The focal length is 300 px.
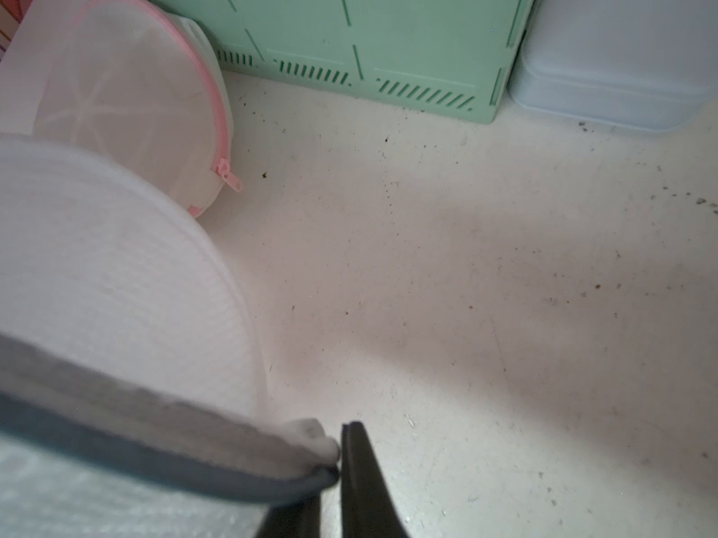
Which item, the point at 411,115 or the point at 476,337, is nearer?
the point at 476,337

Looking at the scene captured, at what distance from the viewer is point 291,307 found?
7.62 inches

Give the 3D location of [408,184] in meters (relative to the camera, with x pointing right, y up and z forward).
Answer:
(0.030, 0.050, 0.194)

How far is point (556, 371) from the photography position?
16.0 cm

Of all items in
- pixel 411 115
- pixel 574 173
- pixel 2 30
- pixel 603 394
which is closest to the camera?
pixel 603 394

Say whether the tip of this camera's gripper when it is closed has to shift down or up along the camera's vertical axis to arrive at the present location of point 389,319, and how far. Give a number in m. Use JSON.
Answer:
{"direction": "up", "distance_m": 0.022}

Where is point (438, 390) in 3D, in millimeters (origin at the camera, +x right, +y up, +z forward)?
(43, -62, 168)

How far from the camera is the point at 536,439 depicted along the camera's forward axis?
0.511 feet

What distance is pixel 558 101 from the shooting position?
17.8 centimetres

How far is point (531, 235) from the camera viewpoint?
174mm

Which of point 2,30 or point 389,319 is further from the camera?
point 2,30

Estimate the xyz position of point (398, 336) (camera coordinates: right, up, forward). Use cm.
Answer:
(2.2, -3.7, 17.7)

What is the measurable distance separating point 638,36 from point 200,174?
0.242 m

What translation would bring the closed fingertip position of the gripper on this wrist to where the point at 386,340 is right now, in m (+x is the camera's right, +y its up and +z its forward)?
(0.021, 0.012, 0.083)

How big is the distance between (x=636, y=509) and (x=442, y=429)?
0.277 ft

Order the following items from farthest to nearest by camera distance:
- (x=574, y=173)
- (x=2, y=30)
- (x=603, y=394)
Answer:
(x=2, y=30), (x=574, y=173), (x=603, y=394)

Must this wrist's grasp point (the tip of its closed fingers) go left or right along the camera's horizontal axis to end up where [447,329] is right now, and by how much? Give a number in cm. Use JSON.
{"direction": "right", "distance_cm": 5.5}

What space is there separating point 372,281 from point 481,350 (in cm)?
7.0

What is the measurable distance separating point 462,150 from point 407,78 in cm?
5.3

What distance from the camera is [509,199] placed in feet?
0.592

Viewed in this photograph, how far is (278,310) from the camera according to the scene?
195 millimetres

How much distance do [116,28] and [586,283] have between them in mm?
307

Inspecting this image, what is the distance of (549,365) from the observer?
16.1cm

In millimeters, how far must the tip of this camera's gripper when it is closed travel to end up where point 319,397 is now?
89

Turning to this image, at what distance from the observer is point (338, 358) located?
18.2 centimetres

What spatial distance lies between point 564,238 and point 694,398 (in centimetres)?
8.5
